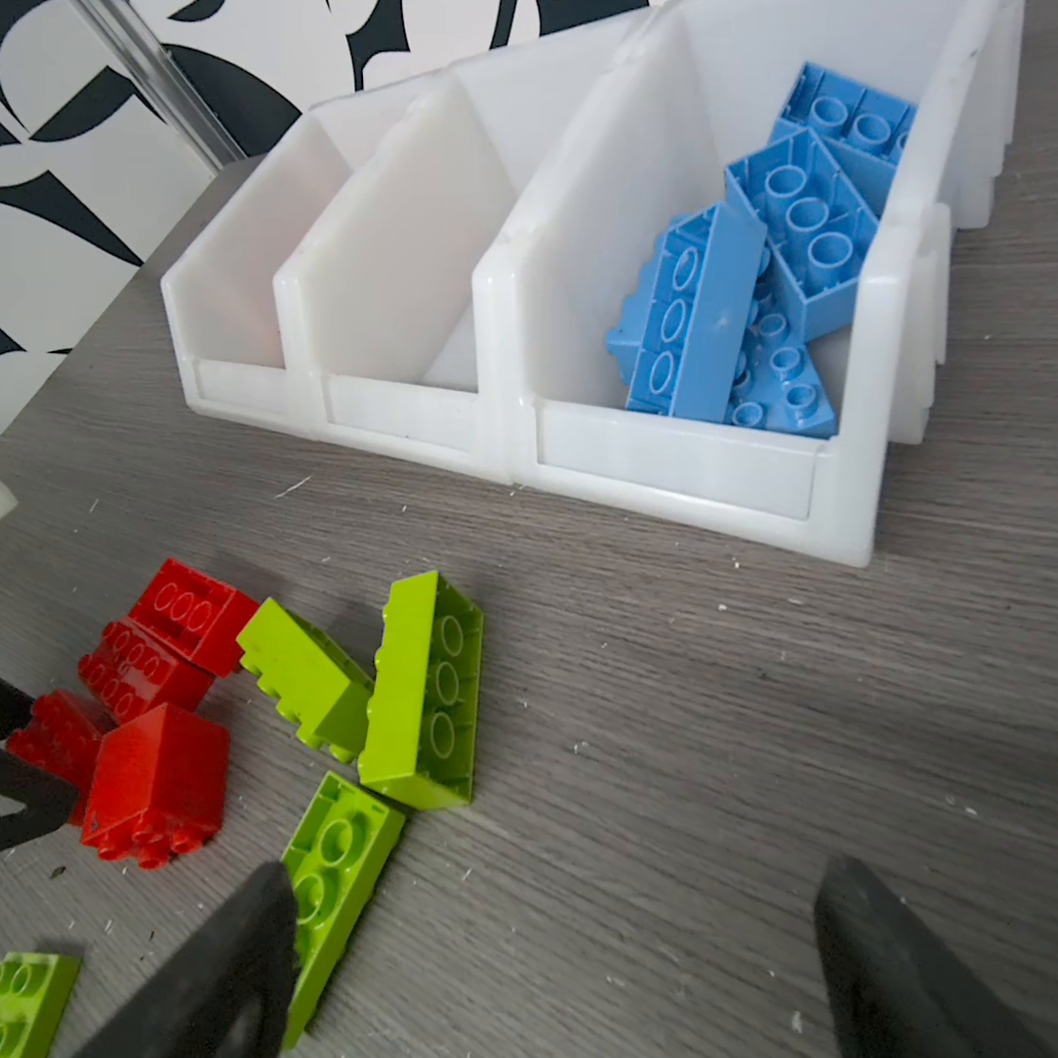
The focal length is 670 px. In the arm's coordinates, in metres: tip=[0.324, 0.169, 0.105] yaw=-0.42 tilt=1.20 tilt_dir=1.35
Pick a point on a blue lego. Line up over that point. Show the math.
Blue lego: pixel (859, 120)
Going straight down, the gripper lands at: (727, 977)
Gap right in the picture ≈ 0.098 m
Gap up in the picture ≈ 0.230 m
Picture right, in the arm's axes = (cos(yaw), sin(yaw)) = (cos(-0.42), sin(-0.42)) = (0.913, -0.408)
Picture up, in the arm's axes = (-sin(yaw), cos(yaw)) = (0.408, 0.913)
Move = gap right * picture right + gap up * picture up = 0.098 * (0.913, -0.408) + 0.230 * (0.408, 0.913) = (0.183, 0.170) m
New position = tip + move = (0.324, 0.169) + (0.183, 0.170) = (0.507, 0.339) m
Distance to move = sqrt(0.183^2 + 0.170^2) = 0.250 m
Lined up before moving (within 0.02 m)? 0.250 >= 0.02, so no
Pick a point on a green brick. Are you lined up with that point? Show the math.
Green brick: pixel (420, 751)
Going straight down, the gripper lands at: (727, 977)
Gap right in the picture ≈ -0.079 m
Gap up in the picture ≈ 0.057 m
Picture right, in the arm's axes = (cos(yaw), sin(yaw)) = (cos(-0.42), sin(-0.42)) = (0.913, -0.408)
Picture up, in the arm's axes = (-sin(yaw), cos(yaw)) = (0.408, 0.913)
Move = gap right * picture right + gap up * picture up = -0.079 * (0.913, -0.408) + 0.057 * (0.408, 0.913) = (-0.049, 0.084) m
New position = tip + move = (0.324, 0.169) + (-0.049, 0.084) = (0.275, 0.253) m
Distance to move = sqrt((-0.049)^2 + 0.084^2) = 0.097 m
Lined up (within 0.02 m)? 0.097 >= 0.02, so no
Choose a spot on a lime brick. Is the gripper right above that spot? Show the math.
Lime brick: pixel (28, 984)
Going straight down, the gripper lands at: (727, 977)
Gap right in the picture ≈ -0.243 m
Gap up in the picture ≈ 0.009 m
Picture right, in the arm's axes = (cos(yaw), sin(yaw)) = (cos(-0.42), sin(-0.42)) = (0.913, -0.408)
Picture up, in the arm's axes = (-sin(yaw), cos(yaw)) = (0.408, 0.913)
Move = gap right * picture right + gap up * picture up = -0.243 * (0.913, -0.408) + 0.009 * (0.408, 0.913) = (-0.218, 0.107) m
New position = tip + move = (0.324, 0.169) + (-0.218, 0.107) = (0.106, 0.276) m
Distance to move = sqrt((-0.218)^2 + 0.107^2) = 0.243 m
Lined up (within 0.02 m)? 0.243 >= 0.02, so no
